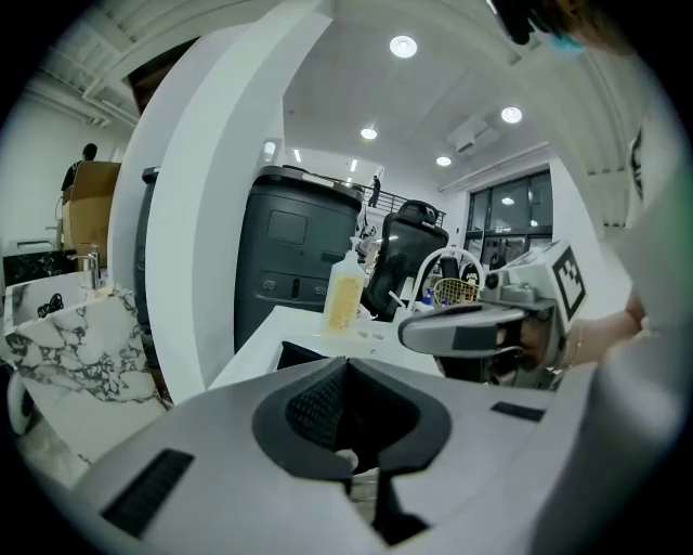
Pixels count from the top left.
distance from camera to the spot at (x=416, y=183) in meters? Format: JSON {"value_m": 5.77}
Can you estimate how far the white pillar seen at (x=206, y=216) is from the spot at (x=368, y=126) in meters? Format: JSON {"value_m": 6.69}
